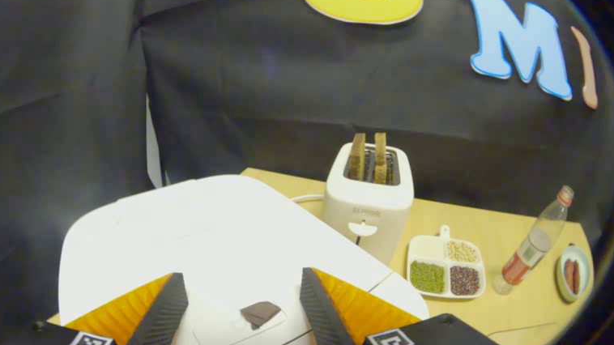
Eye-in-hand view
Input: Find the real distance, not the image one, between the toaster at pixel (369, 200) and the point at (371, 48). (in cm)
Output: 41.9 cm
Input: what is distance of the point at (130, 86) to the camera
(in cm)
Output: 63.6 cm
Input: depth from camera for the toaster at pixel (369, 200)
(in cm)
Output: 31.7 cm
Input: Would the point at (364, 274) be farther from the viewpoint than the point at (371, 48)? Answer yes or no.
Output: no
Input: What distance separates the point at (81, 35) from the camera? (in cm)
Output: 40.7 cm
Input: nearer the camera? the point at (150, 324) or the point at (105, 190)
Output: the point at (150, 324)
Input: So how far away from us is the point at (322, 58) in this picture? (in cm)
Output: 55.8 cm
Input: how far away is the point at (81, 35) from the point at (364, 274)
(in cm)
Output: 85.8 cm
